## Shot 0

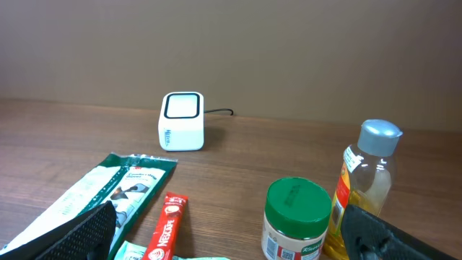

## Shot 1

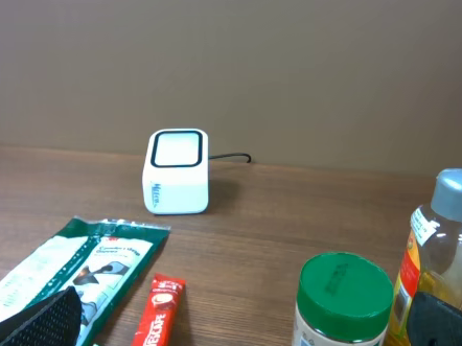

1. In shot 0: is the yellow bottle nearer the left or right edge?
Right.
